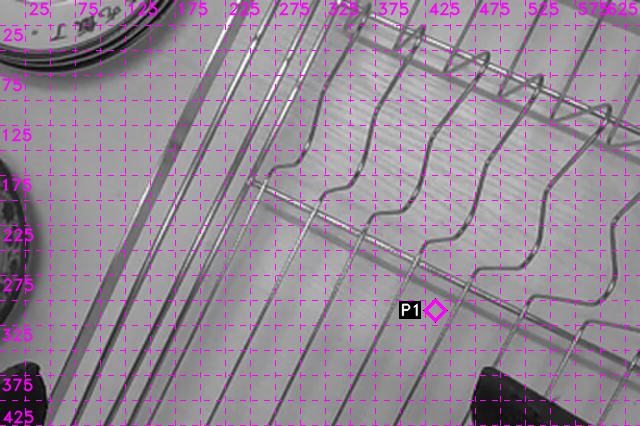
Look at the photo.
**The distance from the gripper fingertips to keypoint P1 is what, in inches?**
10.4 inches

